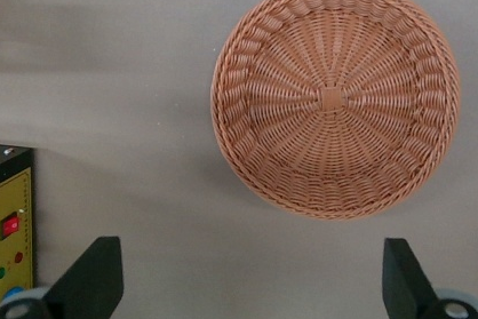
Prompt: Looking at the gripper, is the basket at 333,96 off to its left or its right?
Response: right

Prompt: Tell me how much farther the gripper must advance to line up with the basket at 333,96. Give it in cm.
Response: 40.4 cm

